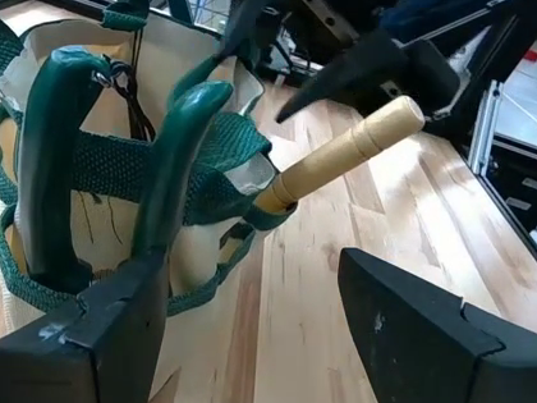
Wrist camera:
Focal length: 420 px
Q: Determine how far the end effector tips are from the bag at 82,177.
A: Around 2.3 in, I'd say.
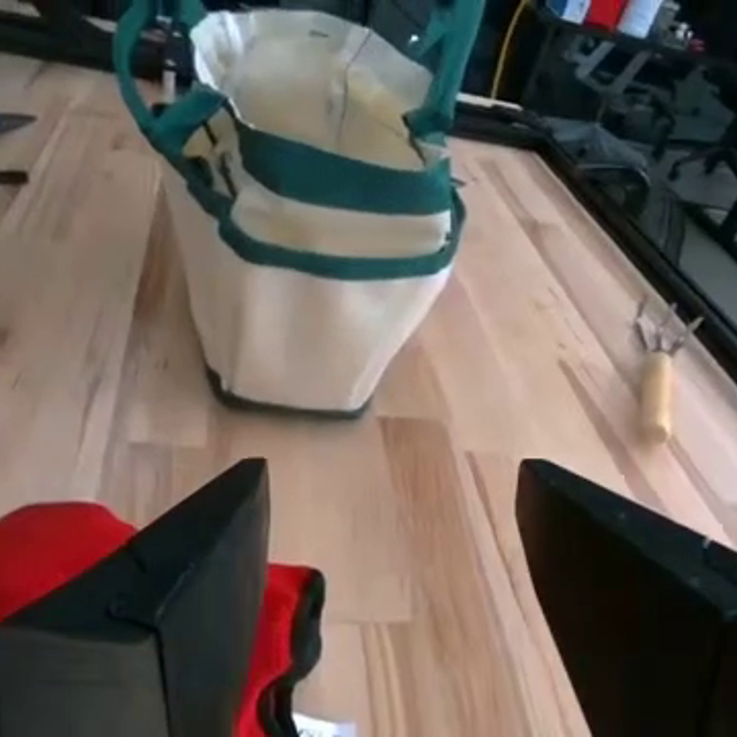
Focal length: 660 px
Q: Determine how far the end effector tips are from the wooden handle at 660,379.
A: Around 14.0 in, I'd say.
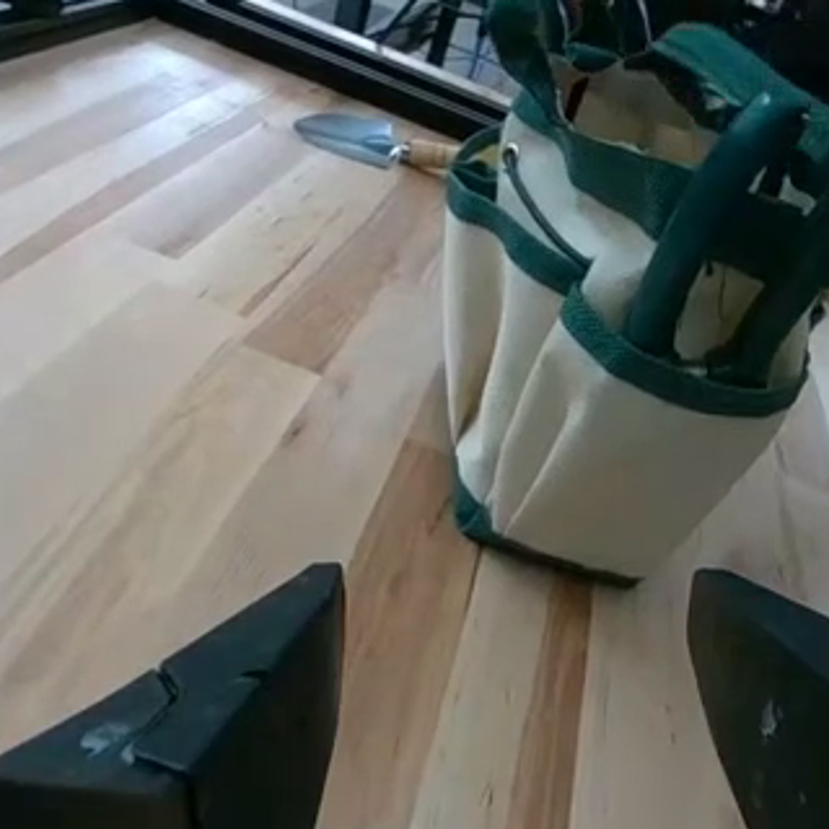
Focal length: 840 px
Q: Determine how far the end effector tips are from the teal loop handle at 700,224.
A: Around 5.6 in, I'd say.
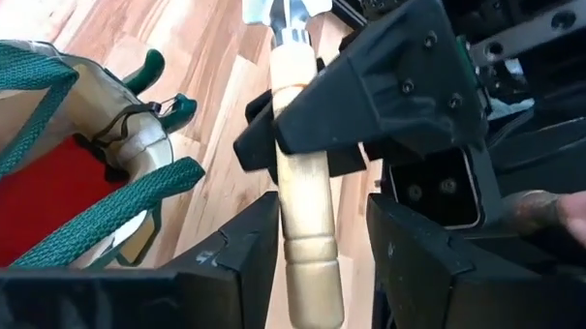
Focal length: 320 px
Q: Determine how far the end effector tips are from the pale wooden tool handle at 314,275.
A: Around 0.9 in, I'd say.
